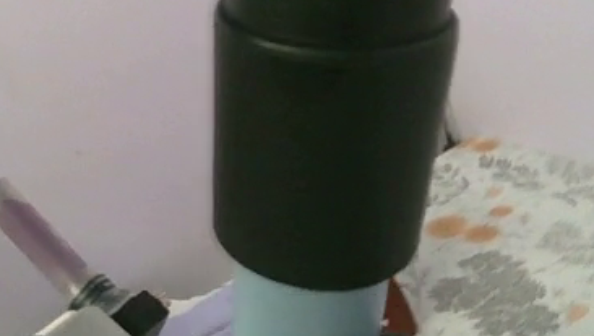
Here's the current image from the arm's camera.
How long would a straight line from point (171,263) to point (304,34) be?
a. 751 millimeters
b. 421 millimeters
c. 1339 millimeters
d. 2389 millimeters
a.
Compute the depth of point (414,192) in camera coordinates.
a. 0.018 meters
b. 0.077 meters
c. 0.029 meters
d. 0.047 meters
b.
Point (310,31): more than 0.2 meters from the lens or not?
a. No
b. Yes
a.
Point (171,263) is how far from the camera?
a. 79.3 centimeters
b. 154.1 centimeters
a.
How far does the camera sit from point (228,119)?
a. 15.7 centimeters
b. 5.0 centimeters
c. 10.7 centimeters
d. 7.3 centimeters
d.
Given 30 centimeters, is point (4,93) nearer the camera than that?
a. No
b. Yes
a.
